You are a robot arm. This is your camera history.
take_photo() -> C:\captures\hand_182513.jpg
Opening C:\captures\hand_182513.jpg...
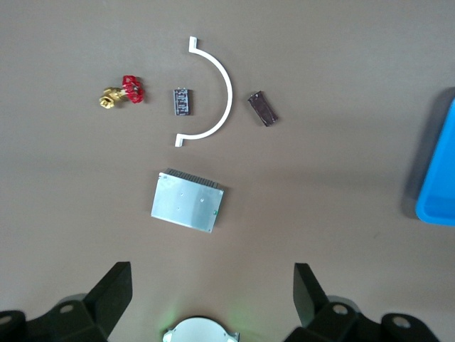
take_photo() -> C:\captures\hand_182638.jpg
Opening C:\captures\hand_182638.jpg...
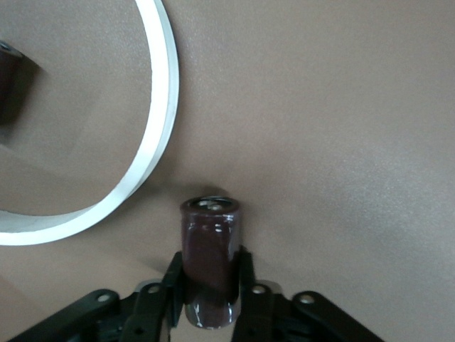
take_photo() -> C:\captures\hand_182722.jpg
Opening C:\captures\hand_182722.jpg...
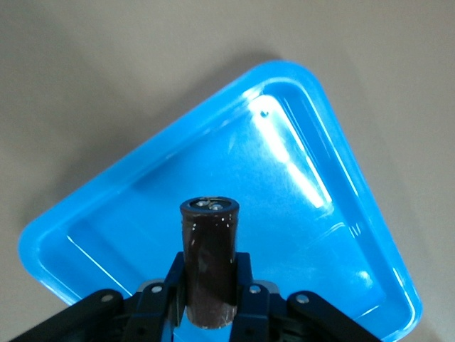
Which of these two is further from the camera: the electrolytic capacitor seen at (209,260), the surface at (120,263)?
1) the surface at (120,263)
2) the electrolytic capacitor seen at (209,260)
1
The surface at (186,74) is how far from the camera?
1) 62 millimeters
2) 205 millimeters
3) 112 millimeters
2
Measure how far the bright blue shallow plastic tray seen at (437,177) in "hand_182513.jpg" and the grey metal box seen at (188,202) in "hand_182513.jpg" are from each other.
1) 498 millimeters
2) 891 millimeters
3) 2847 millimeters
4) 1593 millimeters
1
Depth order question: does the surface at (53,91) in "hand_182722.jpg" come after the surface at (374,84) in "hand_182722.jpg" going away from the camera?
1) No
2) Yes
1
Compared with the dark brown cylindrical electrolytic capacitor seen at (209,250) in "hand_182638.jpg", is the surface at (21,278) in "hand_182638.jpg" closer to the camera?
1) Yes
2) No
2
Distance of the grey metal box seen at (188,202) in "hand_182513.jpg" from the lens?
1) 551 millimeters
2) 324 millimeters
1
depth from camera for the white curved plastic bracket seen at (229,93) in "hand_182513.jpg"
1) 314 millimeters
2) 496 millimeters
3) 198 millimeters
2
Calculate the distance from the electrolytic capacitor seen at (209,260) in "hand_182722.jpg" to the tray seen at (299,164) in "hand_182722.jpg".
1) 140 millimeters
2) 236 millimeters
1
